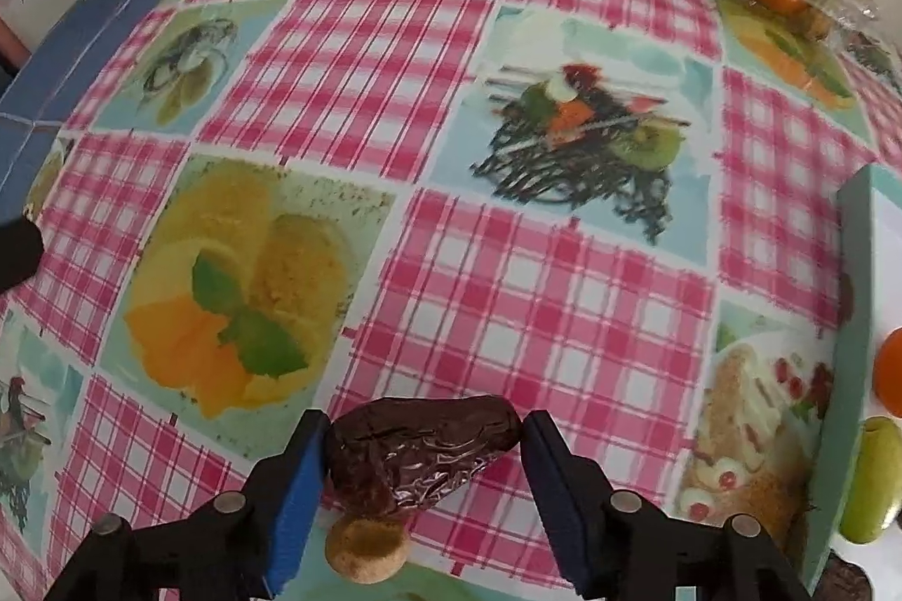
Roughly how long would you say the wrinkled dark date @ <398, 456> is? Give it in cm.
About 5.3 cm.
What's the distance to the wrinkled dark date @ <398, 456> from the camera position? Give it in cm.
About 10.4 cm.
